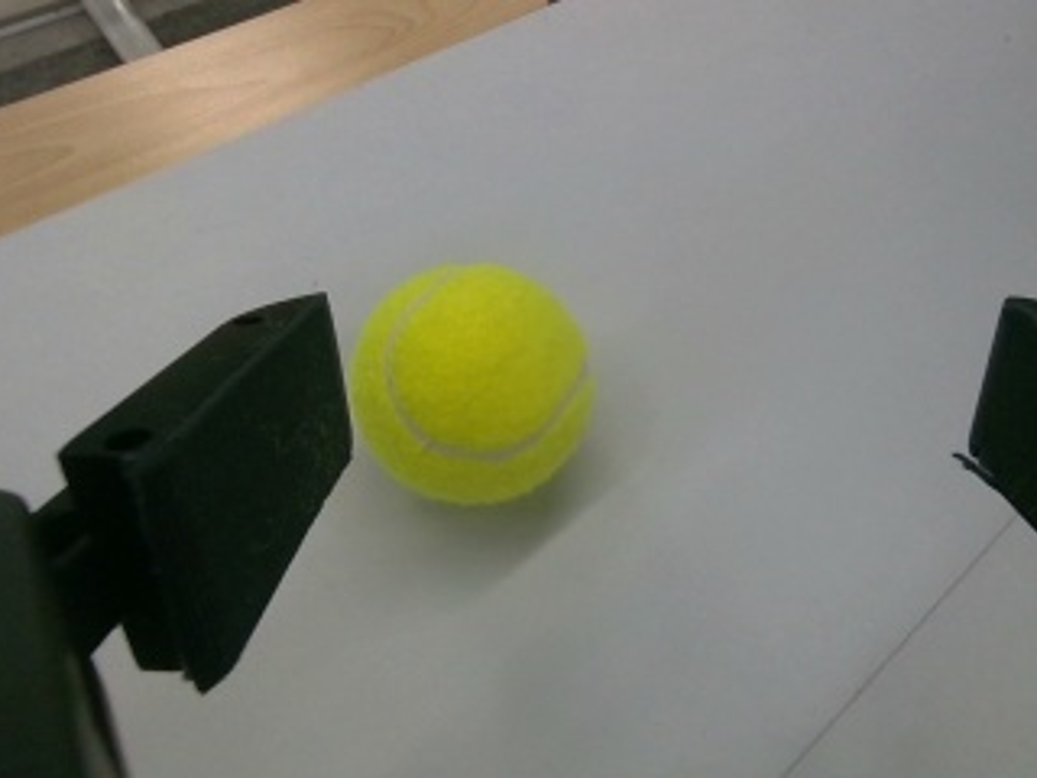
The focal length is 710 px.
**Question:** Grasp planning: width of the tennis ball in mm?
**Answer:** 62 mm

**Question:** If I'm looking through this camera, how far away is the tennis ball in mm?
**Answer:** 167 mm

